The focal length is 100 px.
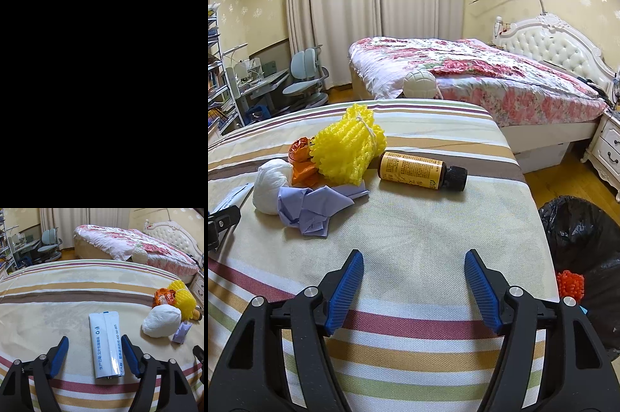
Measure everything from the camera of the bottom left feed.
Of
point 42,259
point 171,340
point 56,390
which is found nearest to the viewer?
point 56,390

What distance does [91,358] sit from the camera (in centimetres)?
10.6

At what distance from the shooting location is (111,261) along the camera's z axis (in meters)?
0.276

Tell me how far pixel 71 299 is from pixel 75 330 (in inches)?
2.45

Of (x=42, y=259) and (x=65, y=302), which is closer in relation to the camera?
(x=65, y=302)

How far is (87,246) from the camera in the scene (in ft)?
3.258

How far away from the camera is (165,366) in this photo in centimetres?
6.3

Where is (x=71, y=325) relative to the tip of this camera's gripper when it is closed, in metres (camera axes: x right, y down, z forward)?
(-0.034, -0.017, 0.003)

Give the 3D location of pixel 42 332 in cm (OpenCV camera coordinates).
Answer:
(-8.8, 3.3, 12.0)

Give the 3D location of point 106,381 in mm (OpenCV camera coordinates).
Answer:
(7, 82, 88)

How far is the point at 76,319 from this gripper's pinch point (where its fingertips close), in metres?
0.038

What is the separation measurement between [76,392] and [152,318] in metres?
0.135

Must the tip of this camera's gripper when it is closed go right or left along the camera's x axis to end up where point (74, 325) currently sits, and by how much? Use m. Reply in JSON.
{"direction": "left", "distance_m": 0.030}

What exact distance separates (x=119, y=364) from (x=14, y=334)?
17.1 centimetres

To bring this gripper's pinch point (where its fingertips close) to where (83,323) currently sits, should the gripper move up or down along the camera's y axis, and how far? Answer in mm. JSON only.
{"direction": "up", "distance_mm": 20}

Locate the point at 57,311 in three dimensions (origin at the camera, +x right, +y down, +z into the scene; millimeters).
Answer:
(-73, 3, 146)

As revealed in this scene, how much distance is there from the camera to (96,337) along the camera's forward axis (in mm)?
113

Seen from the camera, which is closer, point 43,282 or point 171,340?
point 171,340

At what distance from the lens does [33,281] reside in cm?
20.4

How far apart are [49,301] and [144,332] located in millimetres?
169

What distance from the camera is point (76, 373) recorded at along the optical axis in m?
0.091

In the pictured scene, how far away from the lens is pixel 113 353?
0.097 metres

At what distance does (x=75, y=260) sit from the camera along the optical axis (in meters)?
0.279

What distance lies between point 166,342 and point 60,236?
2.841 metres

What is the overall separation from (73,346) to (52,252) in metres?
2.515

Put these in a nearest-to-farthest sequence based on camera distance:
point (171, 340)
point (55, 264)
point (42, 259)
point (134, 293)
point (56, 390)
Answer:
1. point (56, 390)
2. point (171, 340)
3. point (134, 293)
4. point (55, 264)
5. point (42, 259)

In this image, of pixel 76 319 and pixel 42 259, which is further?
pixel 42 259
